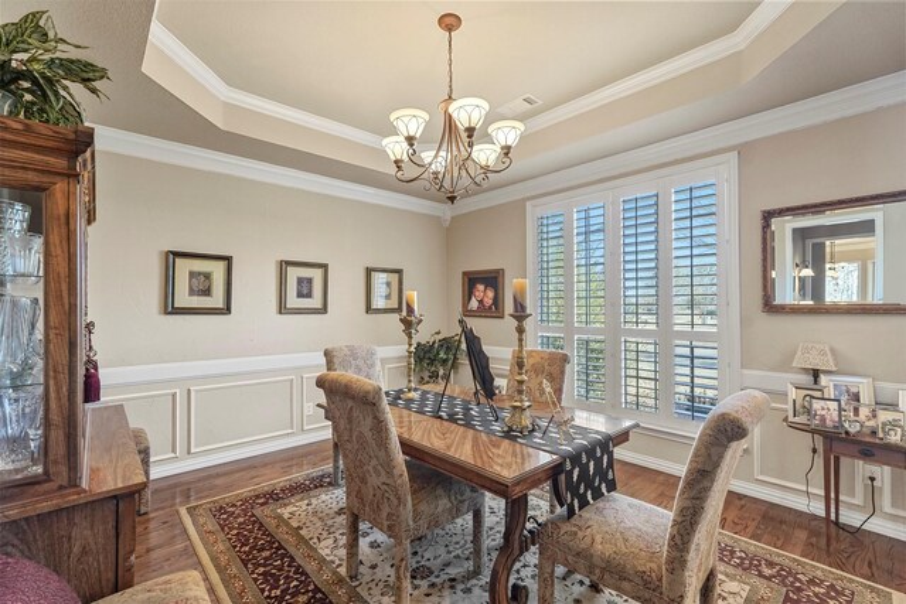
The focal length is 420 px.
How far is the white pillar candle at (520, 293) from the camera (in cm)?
194.0
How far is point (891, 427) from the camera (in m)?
2.26
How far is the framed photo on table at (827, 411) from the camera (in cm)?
244.1
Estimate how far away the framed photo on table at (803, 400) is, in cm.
262.5
